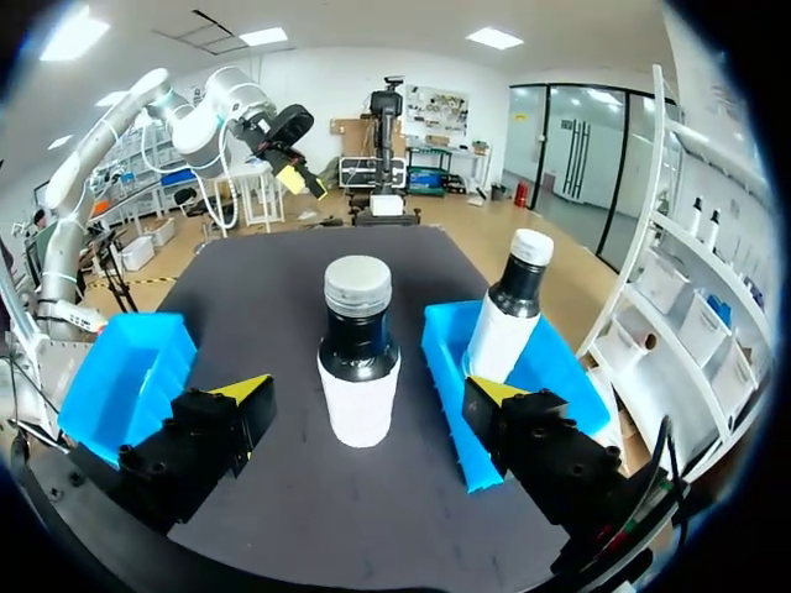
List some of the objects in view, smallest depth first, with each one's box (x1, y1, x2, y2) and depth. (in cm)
- black bottle: [318, 256, 400, 447]; 16.7 cm
- black bottle: [463, 229, 554, 383]; 22.3 cm
- blue plastic bin: [421, 301, 609, 492]; 29.5 cm
- white storage bin: [146, 217, 176, 247]; 216.1 cm
- blue plastic bin: [161, 167, 195, 187]; 291.3 cm
- cardboard box: [332, 119, 405, 158]; 331.0 cm
- white pegboard: [405, 84, 470, 136]; 348.5 cm
- red fire extinguisher: [514, 180, 529, 208]; 365.2 cm
- cardboard box: [425, 135, 450, 147]; 377.5 cm

